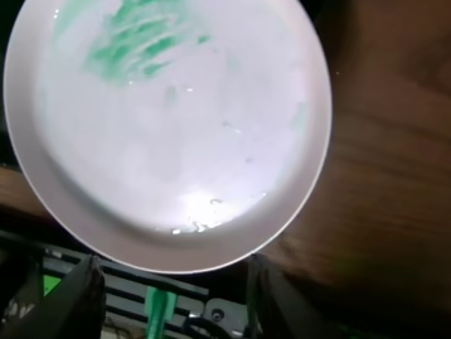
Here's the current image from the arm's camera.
Could you estimate how far the plate at (x=168, y=98) is from the camera? roughly 231 millimeters
